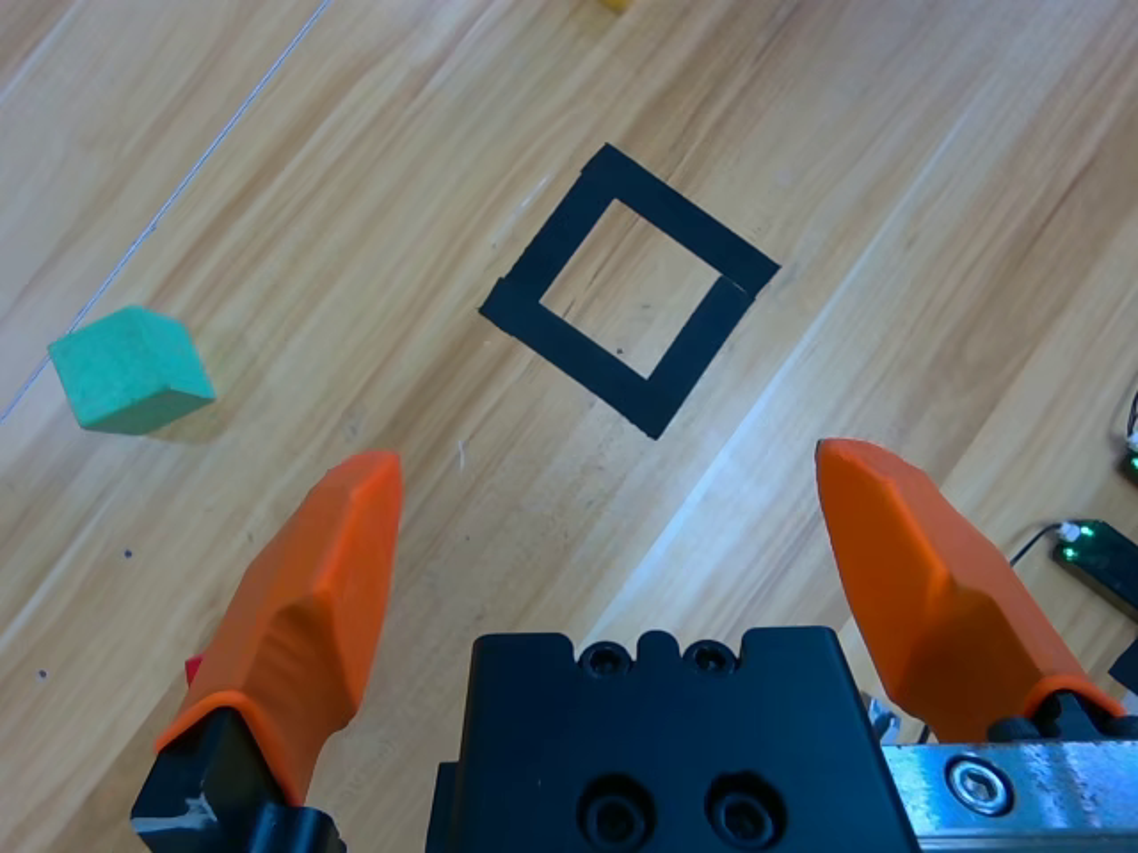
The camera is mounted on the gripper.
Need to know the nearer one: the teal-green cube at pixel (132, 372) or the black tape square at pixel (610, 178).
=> That's the teal-green cube.
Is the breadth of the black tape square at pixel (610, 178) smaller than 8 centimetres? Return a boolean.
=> False
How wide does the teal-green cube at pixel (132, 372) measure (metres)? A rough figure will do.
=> 0.06 metres, roughly.
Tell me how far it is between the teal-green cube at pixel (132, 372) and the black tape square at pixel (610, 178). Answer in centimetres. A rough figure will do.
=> Around 23 centimetres, point to point.
